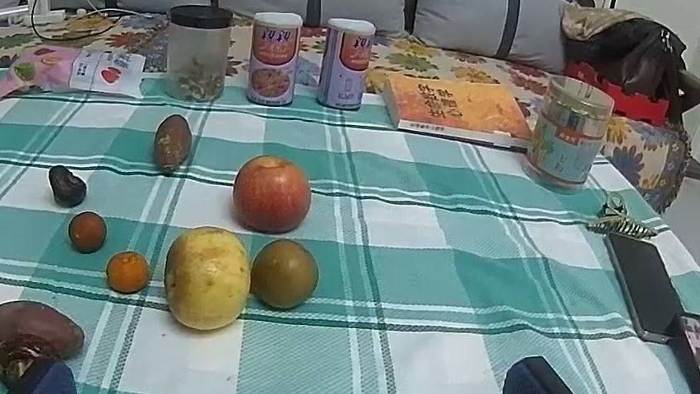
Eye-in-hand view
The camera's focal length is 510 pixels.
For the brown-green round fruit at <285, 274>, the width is 4.7 centimeters.
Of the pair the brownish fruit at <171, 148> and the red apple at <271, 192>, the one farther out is the brownish fruit.
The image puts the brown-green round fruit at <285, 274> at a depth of 35.1 centimeters.
